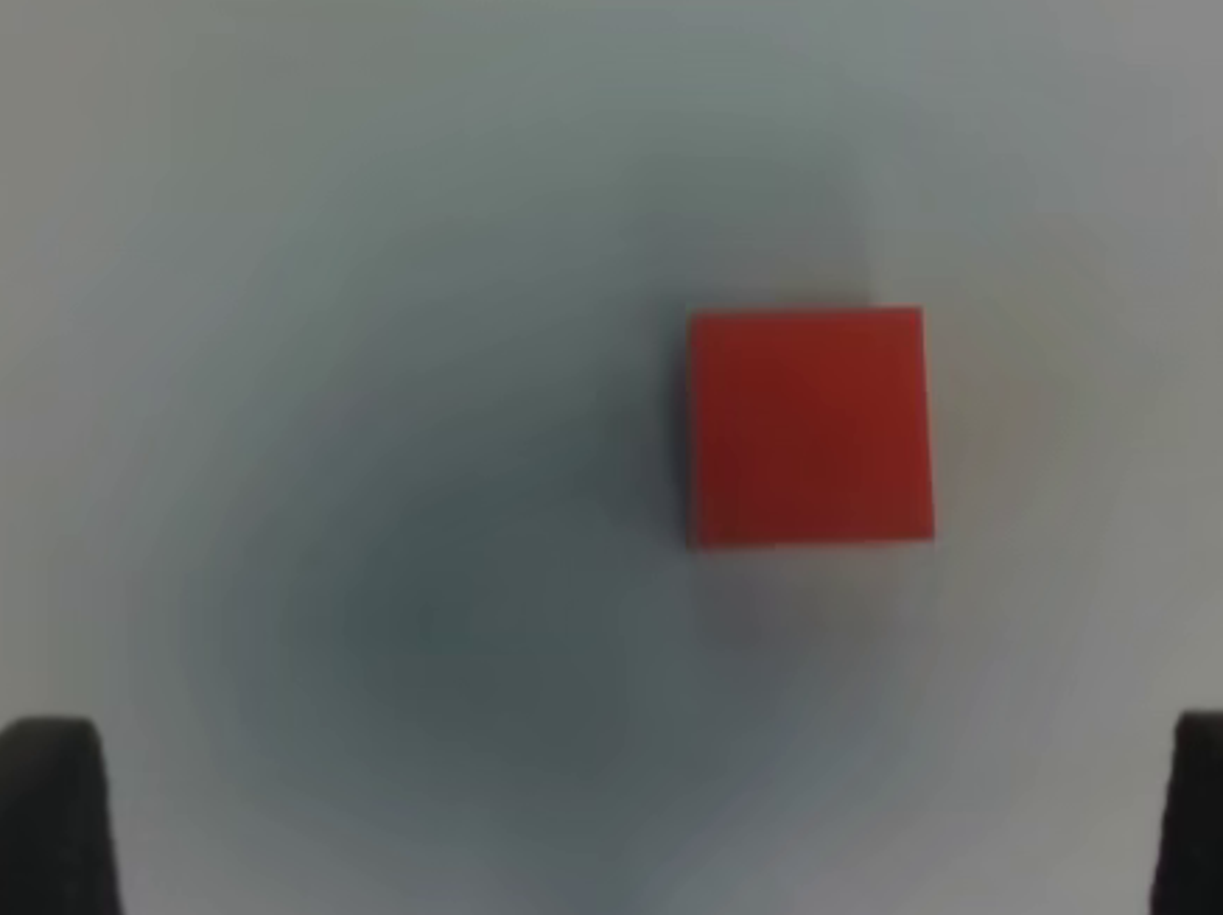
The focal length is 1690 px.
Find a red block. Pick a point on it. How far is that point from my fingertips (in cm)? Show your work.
Where the fingertips would meet: pixel (658, 771), depth: about 12.4 cm
Red block: pixel (810, 446), depth: about 29.0 cm
Ahead = object depth - fingertip depth = 29.0 - 12.4 = 16.6 cm
Right of the fingertips: about 3.1 cm
Down from the fingertips: about -1.5 cm
Straight-line distance = sqrt(ahead^2 + right^2 + down^2) = sqrt(16.6^2 + 3.1^2 + (-1.5)^2) = 17.0 cm
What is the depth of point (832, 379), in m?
0.29
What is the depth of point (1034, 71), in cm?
34.9
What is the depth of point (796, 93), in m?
0.35
